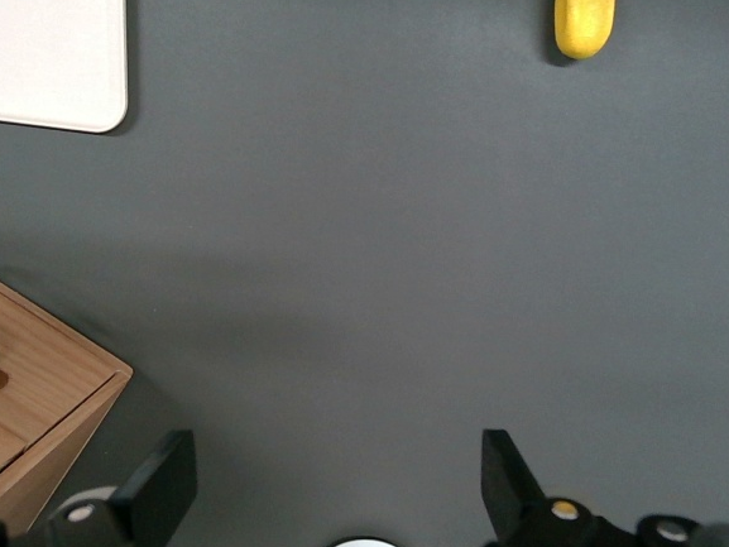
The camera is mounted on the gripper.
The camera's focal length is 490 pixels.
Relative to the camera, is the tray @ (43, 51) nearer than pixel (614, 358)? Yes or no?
Yes

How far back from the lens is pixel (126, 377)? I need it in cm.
57.2 cm

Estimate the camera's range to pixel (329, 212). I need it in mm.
531 mm

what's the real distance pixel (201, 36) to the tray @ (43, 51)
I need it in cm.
16.2 cm

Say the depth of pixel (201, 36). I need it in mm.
482 mm

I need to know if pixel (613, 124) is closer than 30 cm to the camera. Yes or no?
No

